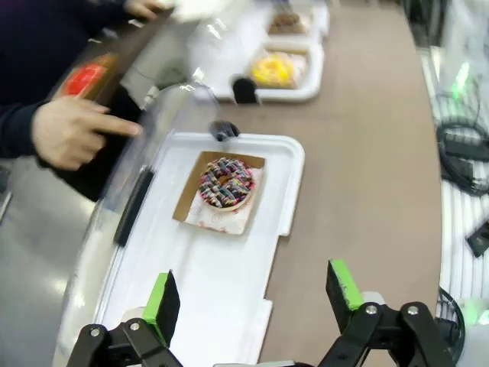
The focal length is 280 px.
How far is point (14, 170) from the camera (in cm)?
247.0
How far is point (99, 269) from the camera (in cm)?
27.4
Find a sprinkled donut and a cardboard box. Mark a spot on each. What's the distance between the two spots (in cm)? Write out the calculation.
Sprinkled donut: pixel (230, 194), depth ≈ 44.7 cm
Cardboard box: pixel (255, 162), depth ≈ 48.1 cm
Gap in the image plane ≈ 6.9 cm
Depth gap = 48.1 - 44.7 = 3.4 cm
Straight-line distance = √(gap in the image plane² + depth gap²) = √(6.9² + 3.4²) = 7.7 cm
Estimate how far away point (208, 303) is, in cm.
40.3
